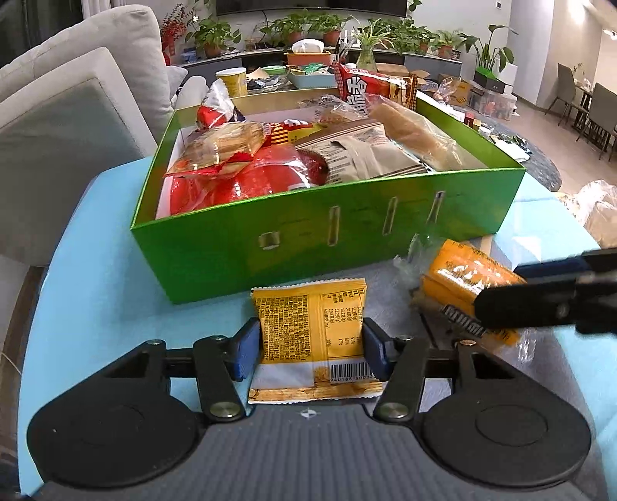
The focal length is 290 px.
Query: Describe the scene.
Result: A robot's black gripper holds a small wrapped packet above a table, in front of an open box full of packaged snacks. Another black gripper reaches in from the right, next to a second packet. Behind them are a pale upholstered seat, a row of potted plants and some chairs in the distance.
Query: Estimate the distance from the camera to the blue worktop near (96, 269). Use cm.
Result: 20 cm.
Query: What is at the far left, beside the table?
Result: It is a light grey upholstered seat with a cushion.
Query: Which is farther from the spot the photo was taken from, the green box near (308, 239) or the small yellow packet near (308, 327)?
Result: The green box.
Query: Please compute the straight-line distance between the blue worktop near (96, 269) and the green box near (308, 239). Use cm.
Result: 18 cm.
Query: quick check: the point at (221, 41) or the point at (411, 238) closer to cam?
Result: The point at (411, 238).
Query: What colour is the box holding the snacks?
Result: The box is shiny green on the outside.
